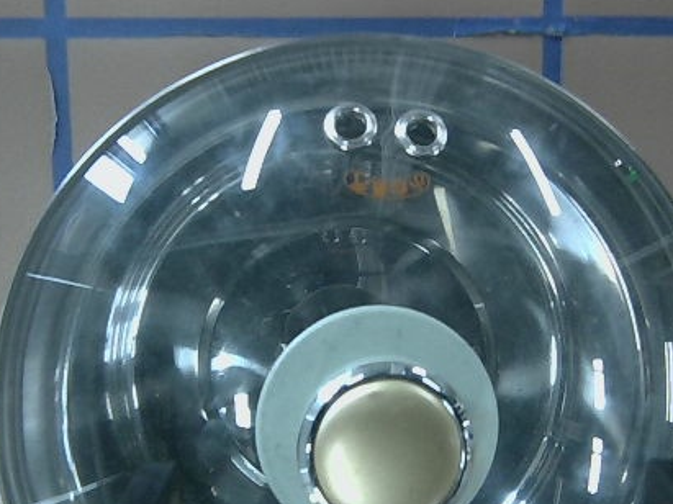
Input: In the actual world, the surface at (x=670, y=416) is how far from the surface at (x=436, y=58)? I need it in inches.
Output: 5.5 inches.
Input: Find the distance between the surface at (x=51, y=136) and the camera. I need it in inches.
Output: 14.8 inches.
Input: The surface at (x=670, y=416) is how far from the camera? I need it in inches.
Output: 9.7 inches.
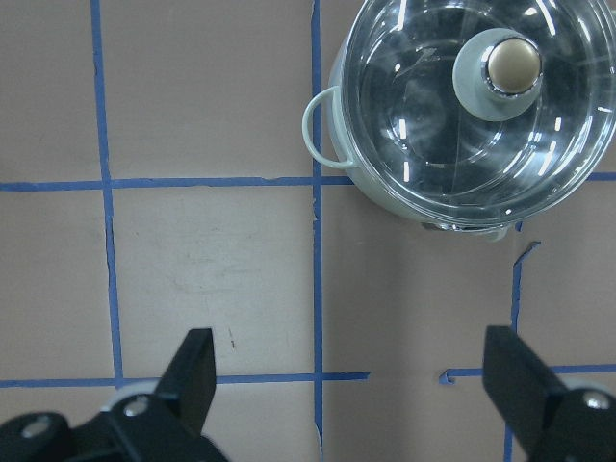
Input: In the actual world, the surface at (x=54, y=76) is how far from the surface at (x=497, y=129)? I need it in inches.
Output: 18.9 inches.
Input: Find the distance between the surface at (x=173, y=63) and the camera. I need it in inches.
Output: 19.6 inches.
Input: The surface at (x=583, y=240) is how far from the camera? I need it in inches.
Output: 21.1 inches.
